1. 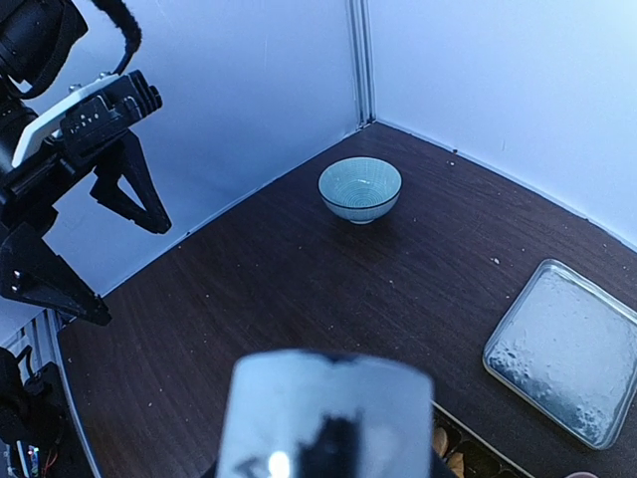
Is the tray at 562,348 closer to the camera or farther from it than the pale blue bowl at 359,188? closer
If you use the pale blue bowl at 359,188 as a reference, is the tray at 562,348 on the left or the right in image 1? right
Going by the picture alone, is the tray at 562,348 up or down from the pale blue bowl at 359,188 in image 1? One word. down
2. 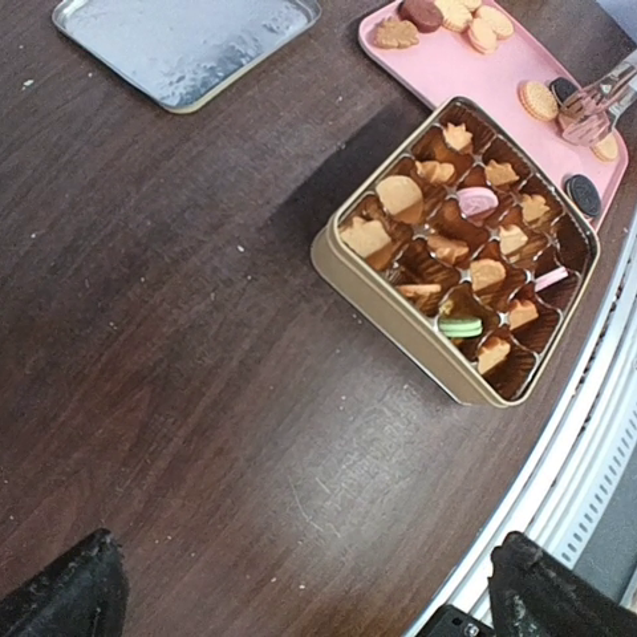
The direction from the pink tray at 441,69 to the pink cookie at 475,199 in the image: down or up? down
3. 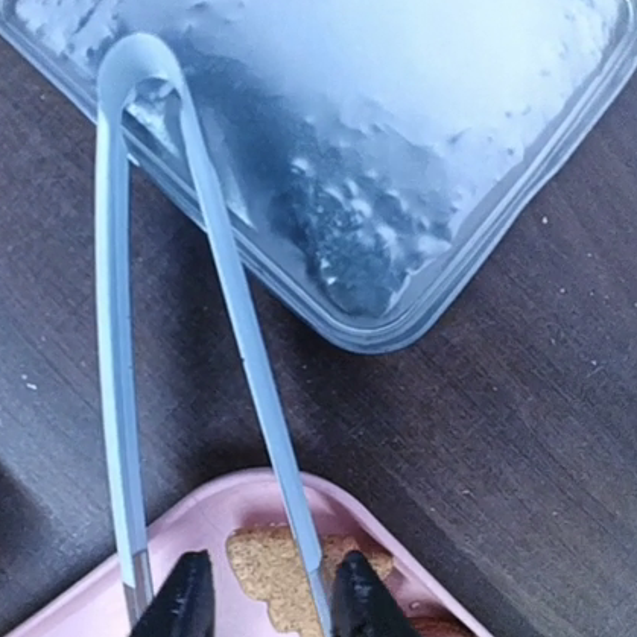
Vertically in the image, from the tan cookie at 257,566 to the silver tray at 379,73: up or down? up
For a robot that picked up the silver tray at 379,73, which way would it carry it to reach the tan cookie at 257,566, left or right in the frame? left
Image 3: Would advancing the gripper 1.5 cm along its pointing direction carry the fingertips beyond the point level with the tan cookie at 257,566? no
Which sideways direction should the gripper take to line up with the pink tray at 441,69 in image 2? right
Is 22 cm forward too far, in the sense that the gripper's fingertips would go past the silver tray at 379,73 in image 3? yes
